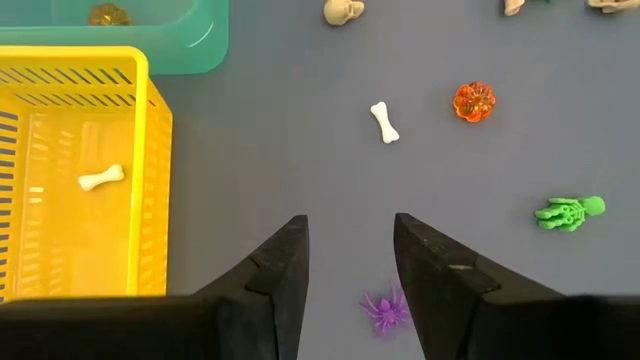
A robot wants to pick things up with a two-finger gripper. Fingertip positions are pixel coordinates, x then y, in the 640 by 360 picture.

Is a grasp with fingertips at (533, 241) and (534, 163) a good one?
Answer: No

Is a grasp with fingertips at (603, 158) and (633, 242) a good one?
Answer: No

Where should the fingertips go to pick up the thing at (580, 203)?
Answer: [[560, 180], [569, 247]]

